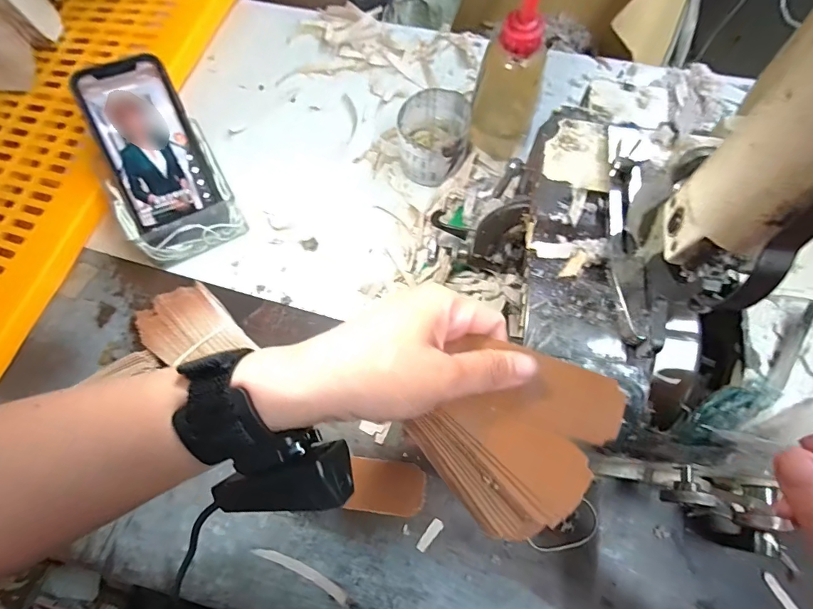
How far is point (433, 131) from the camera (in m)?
0.403
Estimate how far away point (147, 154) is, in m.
0.374
